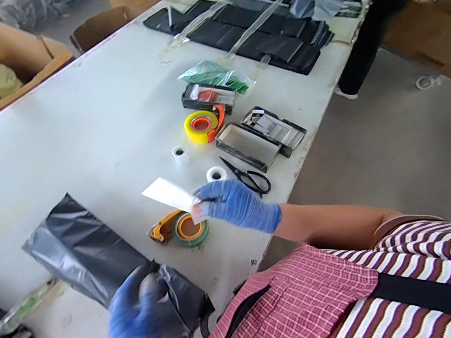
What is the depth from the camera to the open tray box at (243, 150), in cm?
79.2
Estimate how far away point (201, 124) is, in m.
0.809
